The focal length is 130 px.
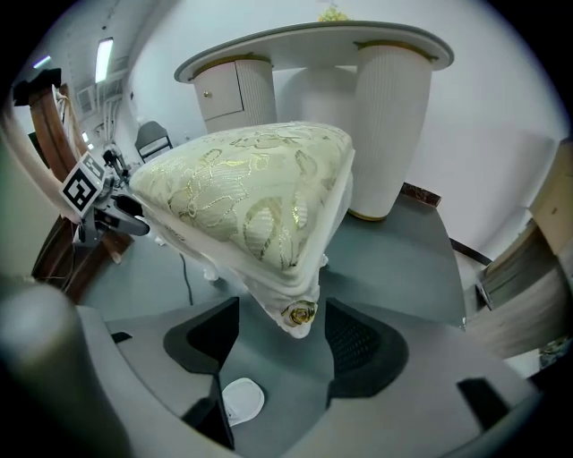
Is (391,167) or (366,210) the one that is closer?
(391,167)

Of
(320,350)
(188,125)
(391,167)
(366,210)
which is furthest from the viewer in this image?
(188,125)

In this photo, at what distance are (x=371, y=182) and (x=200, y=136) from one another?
1953 mm

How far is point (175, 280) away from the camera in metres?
0.490

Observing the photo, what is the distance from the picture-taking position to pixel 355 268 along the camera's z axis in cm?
45.6

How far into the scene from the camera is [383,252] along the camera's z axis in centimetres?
48.1

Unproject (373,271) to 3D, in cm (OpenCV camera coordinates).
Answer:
(34.0, 15.2, 43.8)

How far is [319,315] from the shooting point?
0.372 metres

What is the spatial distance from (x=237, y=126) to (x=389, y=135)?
2.025 ft

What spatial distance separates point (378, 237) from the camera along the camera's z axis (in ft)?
1.746

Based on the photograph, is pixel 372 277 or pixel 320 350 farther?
pixel 372 277

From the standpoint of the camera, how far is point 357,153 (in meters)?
0.457

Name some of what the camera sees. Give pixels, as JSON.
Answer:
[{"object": "dressing table", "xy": [394, 117]}]

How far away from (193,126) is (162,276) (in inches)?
72.40

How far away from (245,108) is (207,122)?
0.201 m

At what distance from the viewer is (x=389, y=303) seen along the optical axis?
1.155 ft

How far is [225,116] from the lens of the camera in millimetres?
468

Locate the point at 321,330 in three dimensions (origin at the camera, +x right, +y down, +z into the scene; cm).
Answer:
(11.6, 29.6, 34.0)
